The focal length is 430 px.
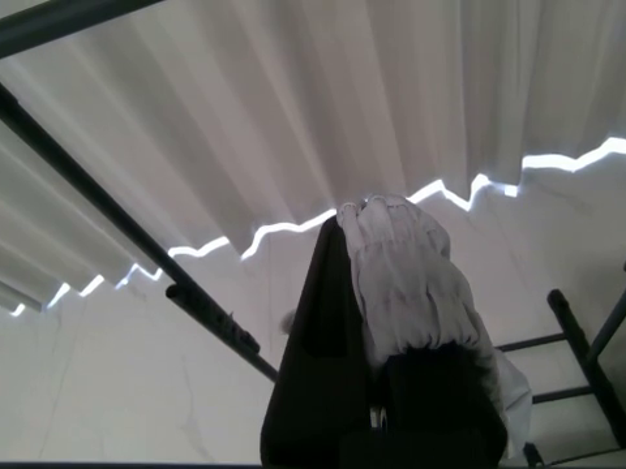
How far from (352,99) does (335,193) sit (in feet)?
1.141

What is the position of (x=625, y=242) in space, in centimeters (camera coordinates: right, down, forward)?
(91.4, 2.5, 119.7)

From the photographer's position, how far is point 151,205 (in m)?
1.433

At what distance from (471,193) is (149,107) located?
1.034 meters

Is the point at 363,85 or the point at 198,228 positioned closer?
the point at 363,85

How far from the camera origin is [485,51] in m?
1.046

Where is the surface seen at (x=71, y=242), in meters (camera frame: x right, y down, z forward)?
(-0.856, 0.030, 1.496)

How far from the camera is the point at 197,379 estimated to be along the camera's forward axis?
53.08 inches

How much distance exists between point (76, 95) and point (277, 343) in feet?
2.920

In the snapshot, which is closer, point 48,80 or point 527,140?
point 48,80

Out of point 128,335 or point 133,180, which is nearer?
point 133,180

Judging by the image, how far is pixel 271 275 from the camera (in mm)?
1493

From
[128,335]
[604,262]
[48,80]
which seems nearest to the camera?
[48,80]

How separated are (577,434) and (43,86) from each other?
1.549 metres

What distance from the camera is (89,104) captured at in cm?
109.0

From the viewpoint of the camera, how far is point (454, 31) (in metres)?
0.998

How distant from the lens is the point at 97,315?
5.256ft

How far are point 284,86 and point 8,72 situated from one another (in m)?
0.664

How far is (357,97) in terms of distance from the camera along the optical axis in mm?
1149

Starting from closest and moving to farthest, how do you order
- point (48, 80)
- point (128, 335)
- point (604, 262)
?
1. point (48, 80)
2. point (604, 262)
3. point (128, 335)

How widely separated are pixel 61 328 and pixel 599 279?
1847mm

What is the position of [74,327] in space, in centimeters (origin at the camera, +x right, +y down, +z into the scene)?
(-90.4, 35.6, 160.2)

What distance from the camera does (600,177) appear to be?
4.374 feet
